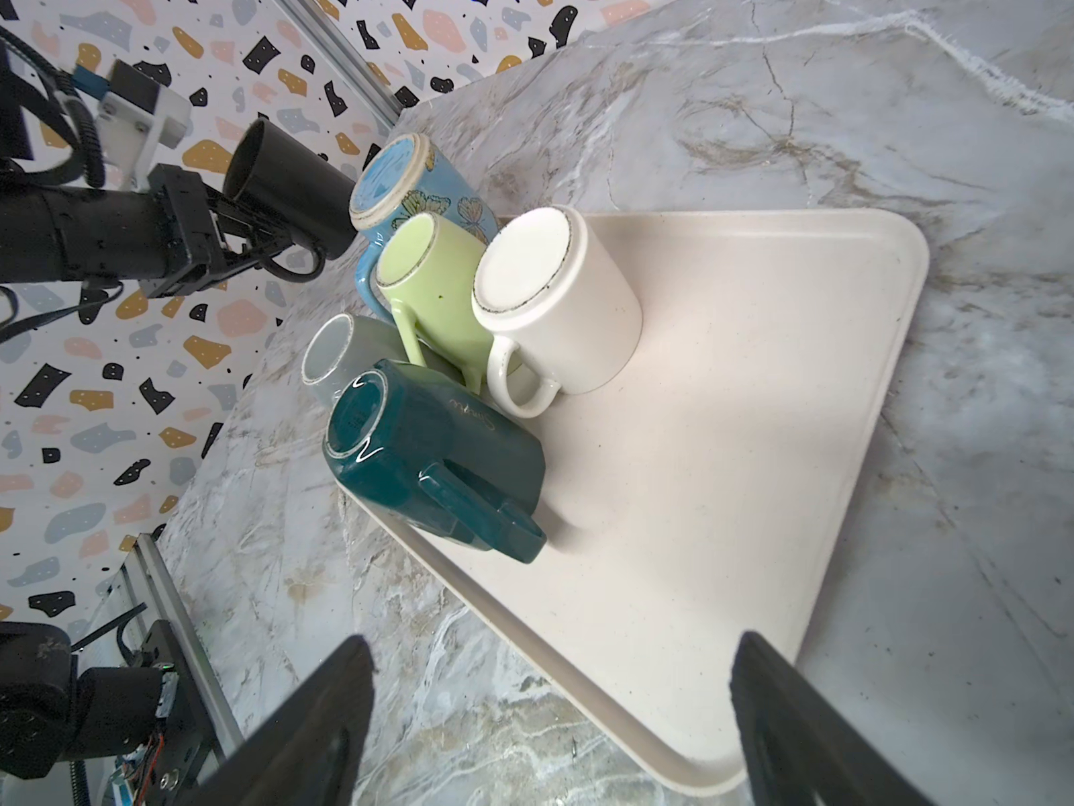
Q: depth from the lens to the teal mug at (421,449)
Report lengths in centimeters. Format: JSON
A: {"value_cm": 22.1}
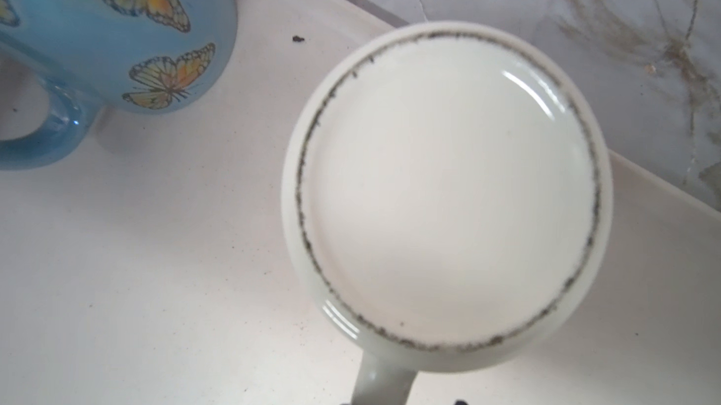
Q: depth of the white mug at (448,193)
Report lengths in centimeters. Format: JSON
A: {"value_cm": 7.6}
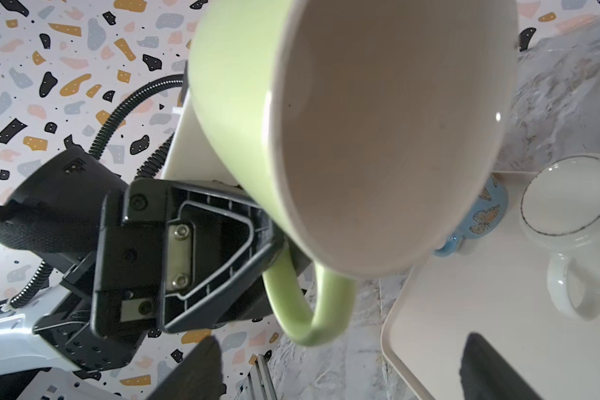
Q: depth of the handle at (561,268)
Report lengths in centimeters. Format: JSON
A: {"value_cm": 23.9}
